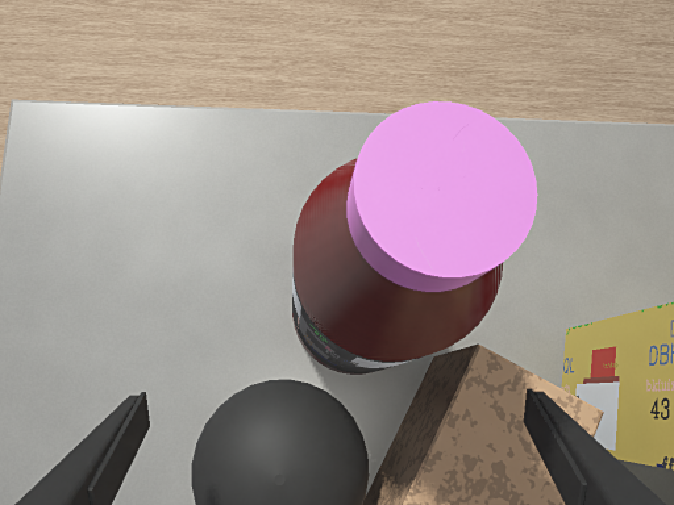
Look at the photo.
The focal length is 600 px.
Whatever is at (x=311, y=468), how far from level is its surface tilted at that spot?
21 degrees.
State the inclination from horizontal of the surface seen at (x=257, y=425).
36 degrees.
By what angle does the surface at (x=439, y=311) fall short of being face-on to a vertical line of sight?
68 degrees.
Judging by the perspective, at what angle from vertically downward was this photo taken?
14 degrees.
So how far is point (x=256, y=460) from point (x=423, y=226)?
102 millimeters.
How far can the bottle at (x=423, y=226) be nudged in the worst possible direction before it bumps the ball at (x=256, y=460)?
9 millimeters.
